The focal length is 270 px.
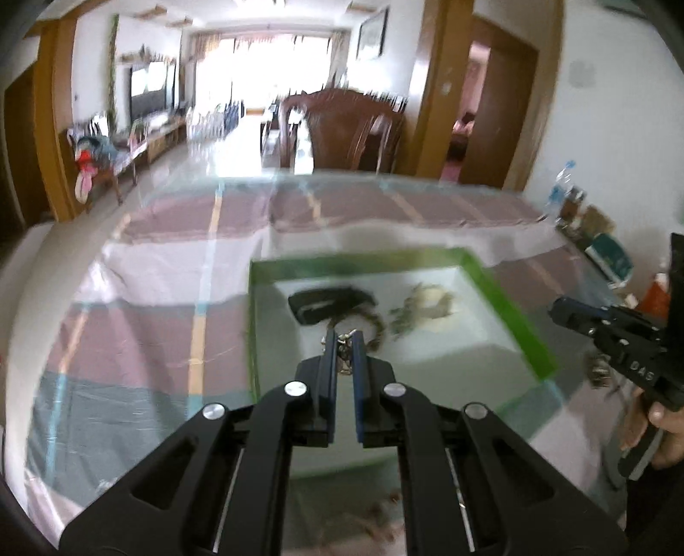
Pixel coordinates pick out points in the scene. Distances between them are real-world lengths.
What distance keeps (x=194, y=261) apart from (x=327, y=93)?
30.59 inches

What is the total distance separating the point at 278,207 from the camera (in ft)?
1.582

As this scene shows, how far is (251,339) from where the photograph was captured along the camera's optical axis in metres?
0.199

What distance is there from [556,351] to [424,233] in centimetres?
31.8

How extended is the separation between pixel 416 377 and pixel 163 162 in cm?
400.9

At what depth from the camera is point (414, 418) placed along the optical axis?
67 millimetres

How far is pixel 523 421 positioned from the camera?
0.215 metres

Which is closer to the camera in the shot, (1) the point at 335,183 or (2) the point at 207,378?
(2) the point at 207,378

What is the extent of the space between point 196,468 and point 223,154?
3.839 meters

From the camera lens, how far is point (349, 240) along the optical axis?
0.428 metres

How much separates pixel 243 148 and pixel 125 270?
3667 millimetres

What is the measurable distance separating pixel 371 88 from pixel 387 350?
13.003 feet

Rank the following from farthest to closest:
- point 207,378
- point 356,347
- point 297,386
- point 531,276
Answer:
point 531,276
point 207,378
point 356,347
point 297,386

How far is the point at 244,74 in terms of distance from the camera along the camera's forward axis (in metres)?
3.967

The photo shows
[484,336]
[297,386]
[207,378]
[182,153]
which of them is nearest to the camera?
[297,386]

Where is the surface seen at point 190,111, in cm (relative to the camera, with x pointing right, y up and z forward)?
(-277.0, 299.5, 349.7)

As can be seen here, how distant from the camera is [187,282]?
315mm

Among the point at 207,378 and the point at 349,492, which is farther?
the point at 207,378

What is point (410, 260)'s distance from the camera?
0.316 m

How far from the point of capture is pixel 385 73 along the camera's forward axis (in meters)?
2.575

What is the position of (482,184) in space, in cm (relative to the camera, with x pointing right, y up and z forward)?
(174.2, 114.1, 279.4)

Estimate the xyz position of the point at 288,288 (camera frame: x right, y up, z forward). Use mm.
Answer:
(-59, -12, 285)

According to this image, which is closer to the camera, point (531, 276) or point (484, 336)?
point (484, 336)
